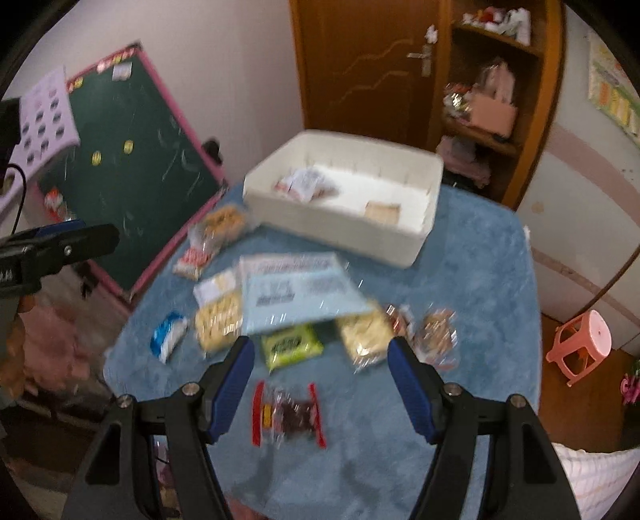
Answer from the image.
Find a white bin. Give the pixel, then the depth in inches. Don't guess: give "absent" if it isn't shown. x=339, y=228, 13.8 inches
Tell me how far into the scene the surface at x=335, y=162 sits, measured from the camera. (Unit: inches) roughly 20.8 inches
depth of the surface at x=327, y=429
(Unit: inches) roughly 9.6 inches
